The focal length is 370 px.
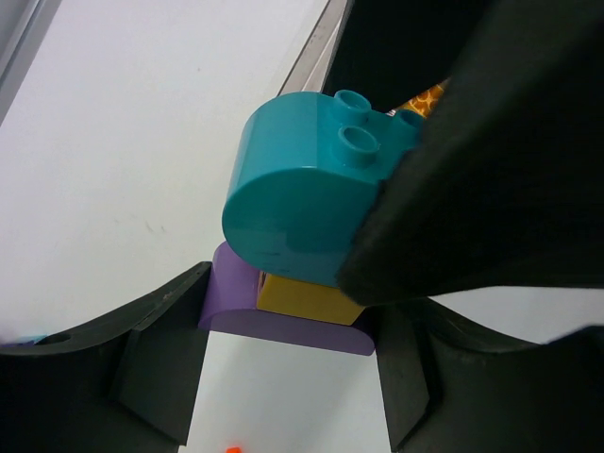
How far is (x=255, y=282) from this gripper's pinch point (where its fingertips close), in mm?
32

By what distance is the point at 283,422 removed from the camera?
0.391 metres

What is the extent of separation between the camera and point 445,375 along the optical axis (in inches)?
2.60

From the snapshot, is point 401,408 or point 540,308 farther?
point 540,308

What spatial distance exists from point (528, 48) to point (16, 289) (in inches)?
21.07

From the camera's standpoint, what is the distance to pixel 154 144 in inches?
16.01

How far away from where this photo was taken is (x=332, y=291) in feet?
0.345

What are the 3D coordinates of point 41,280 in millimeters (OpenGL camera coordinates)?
(-304, -57, -421)

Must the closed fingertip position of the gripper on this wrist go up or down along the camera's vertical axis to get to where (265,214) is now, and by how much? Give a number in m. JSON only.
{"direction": "up", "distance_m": 0.020}

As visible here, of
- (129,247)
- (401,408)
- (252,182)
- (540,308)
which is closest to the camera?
(252,182)

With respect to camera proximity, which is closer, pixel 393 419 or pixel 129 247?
pixel 393 419

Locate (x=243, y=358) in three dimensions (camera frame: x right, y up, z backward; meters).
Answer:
(-0.065, -0.136, -0.396)

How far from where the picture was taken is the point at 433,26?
9.0 cm

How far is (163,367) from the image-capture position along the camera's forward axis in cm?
9.7

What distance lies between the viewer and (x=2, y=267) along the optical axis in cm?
42.6

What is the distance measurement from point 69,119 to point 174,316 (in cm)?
41.9

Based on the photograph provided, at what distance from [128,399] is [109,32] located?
463 mm

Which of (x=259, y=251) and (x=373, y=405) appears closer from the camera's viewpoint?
(x=259, y=251)

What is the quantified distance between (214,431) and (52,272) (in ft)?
0.847

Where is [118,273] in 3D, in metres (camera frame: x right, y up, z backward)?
(-0.209, -0.047, -0.411)

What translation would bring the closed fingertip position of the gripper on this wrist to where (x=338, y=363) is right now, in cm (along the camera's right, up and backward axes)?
(4.1, -12.2, -23.6)

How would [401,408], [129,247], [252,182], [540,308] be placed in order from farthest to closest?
1. [129,247]
2. [540,308]
3. [401,408]
4. [252,182]

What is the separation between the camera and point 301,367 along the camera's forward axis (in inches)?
15.33

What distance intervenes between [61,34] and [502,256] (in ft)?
1.734

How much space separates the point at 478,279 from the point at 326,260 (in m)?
0.038

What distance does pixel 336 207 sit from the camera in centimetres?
7.9

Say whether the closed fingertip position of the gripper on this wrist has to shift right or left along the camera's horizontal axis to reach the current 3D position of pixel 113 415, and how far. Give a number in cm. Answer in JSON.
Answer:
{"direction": "left", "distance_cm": 3.2}
